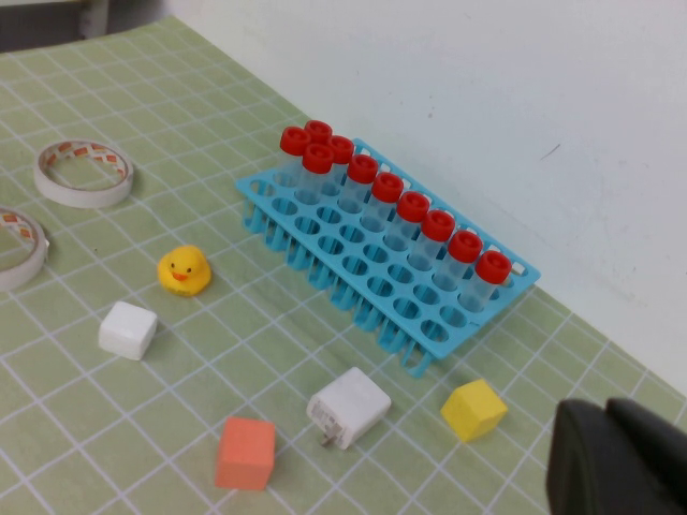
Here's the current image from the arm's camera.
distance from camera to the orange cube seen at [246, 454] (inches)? It's 17.8 inches away.
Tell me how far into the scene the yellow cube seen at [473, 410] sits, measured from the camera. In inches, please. Close to 21.3 inches.
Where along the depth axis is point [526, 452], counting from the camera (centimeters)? Approximately 57.6 centimeters.
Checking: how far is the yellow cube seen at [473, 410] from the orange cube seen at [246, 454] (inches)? That's roughly 7.8 inches.
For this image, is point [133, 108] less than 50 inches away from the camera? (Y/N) Y
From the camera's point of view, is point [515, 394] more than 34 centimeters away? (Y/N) Y
